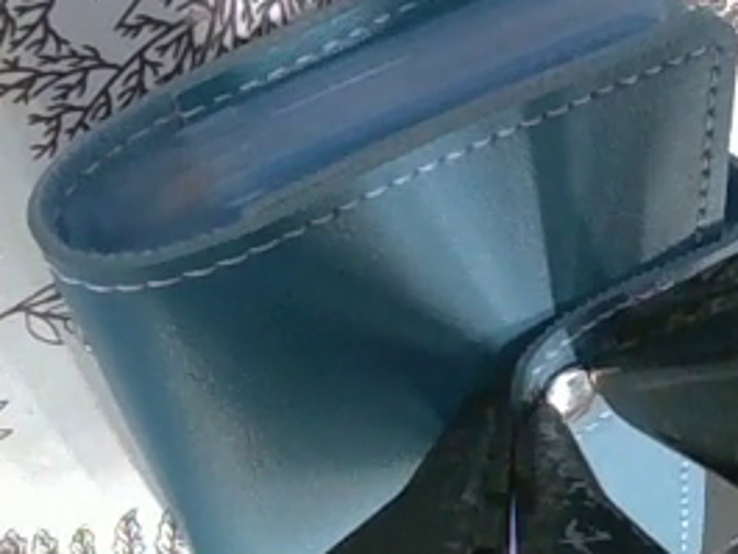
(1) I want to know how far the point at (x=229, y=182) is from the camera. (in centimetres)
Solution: around 11.4 cm
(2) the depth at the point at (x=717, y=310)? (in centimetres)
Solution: around 12.0 cm
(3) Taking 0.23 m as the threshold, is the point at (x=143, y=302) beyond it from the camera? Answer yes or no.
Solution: no
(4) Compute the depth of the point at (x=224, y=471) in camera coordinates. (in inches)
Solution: around 5.1 in
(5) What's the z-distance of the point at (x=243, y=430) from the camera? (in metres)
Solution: around 0.126 m
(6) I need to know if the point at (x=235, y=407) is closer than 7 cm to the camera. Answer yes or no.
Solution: no
